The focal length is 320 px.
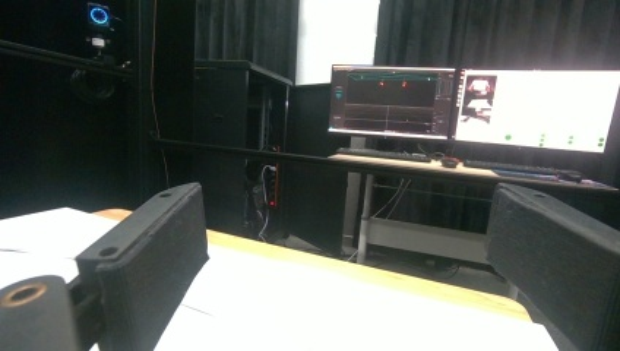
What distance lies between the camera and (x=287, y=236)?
8.038 feet

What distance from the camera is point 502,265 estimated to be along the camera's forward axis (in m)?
0.089

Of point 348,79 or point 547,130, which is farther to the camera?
point 348,79

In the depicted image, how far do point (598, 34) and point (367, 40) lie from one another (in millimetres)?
1408

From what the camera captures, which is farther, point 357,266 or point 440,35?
point 440,35

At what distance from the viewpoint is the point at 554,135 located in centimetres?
145.6

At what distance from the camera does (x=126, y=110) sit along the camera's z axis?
1475 millimetres

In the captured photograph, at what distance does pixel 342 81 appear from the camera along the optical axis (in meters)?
1.773

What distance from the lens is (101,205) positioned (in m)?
1.448

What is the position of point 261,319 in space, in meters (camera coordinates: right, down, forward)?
(-0.049, 0.145, 0.319)

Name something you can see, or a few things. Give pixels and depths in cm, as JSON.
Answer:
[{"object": "monitors", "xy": [470, 107], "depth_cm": 160.1}]

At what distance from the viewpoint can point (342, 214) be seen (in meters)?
2.037

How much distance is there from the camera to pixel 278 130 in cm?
240.7

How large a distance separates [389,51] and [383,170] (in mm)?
1412

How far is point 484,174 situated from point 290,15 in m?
1.985

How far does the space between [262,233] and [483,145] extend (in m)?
1.403

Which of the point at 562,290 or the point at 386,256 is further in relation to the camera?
the point at 386,256

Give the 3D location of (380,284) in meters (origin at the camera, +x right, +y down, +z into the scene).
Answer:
(0.102, 0.156, 0.453)
